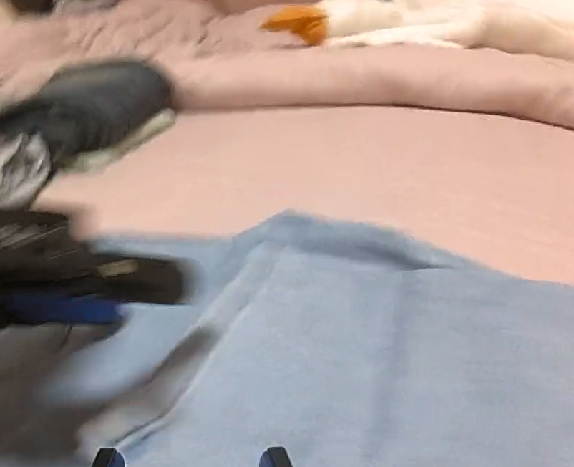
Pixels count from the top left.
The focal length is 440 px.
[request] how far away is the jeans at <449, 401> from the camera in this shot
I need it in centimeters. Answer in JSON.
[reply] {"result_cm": 17.2}
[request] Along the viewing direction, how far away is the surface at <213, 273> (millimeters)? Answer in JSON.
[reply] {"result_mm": 277}
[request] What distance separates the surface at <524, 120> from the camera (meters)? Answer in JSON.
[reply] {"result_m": 0.496}
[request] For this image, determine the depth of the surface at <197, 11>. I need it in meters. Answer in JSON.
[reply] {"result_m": 1.220}
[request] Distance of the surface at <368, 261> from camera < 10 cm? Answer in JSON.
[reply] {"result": false}
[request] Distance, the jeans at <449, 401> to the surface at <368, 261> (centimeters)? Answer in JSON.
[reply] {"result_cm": 11.5}
